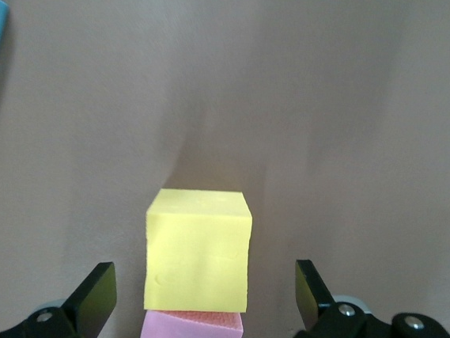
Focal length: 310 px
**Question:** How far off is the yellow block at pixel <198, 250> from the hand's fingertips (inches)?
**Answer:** Roughly 0.6 in.

